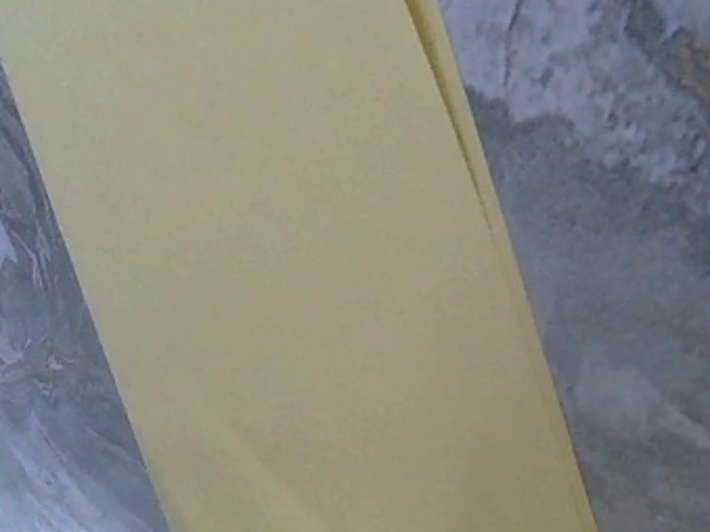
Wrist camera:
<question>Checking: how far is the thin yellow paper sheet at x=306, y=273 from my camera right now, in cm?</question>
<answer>About 9.6 cm.</answer>
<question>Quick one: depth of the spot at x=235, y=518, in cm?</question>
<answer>About 12.9 cm from the camera.</answer>
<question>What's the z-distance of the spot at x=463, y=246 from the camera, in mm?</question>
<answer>75 mm, roughly.</answer>
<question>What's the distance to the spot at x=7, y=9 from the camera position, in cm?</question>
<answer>It's roughly 15.7 cm from the lens.</answer>
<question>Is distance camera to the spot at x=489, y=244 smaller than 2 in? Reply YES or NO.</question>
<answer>NO.</answer>
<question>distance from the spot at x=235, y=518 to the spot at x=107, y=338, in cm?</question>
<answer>Roughly 4.6 cm.</answer>
